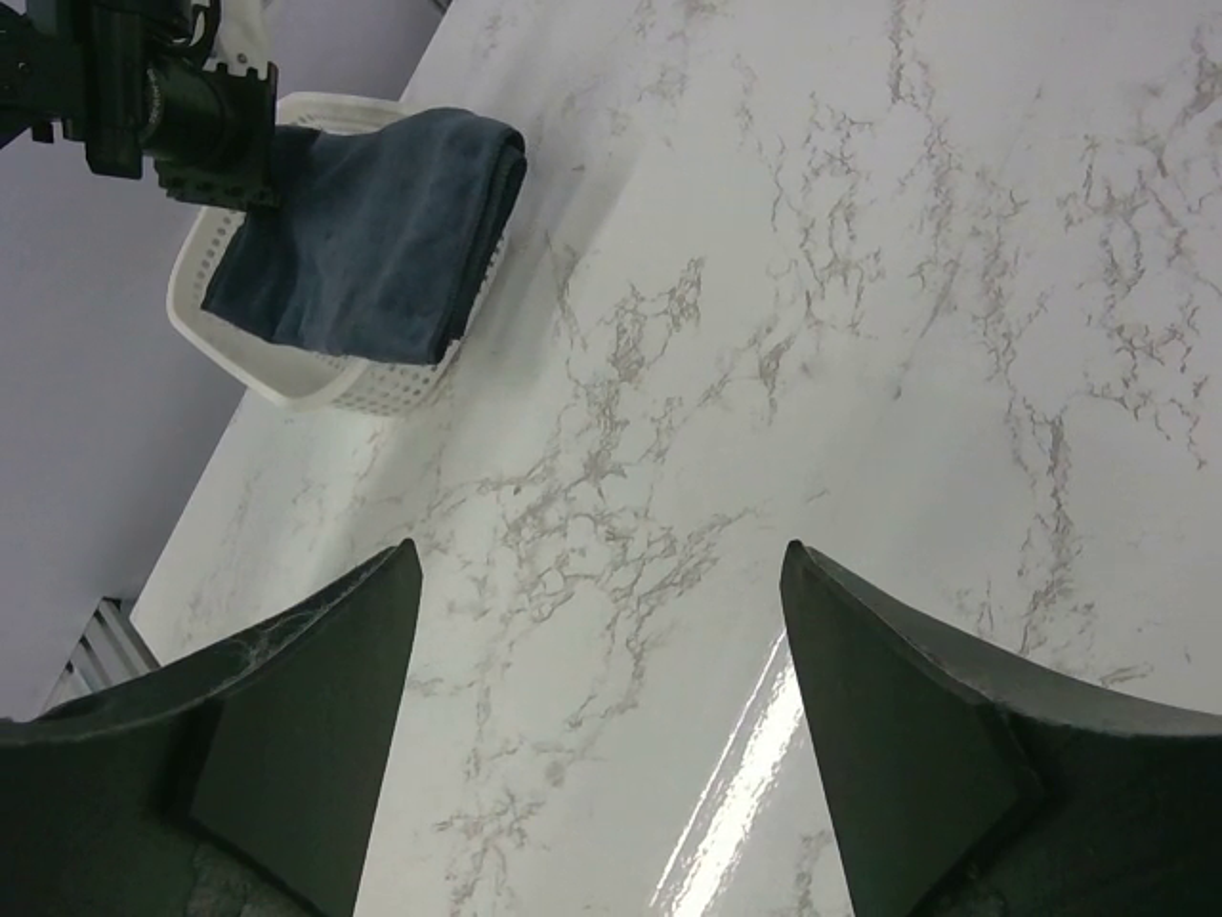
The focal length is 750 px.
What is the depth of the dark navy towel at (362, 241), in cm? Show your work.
Actual span ≈ 17.6 cm
Edges: (319, 353), (412, 116)
Apparent span = √((412 − 319)² + (353 − 116)²) = 255 px
Distance = focal length × actual span ÷ apparent span = 750 × 17.6 ÷ 255 = 51.8 cm
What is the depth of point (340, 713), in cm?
10.6
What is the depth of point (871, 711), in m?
0.10
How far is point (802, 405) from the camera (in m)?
0.41
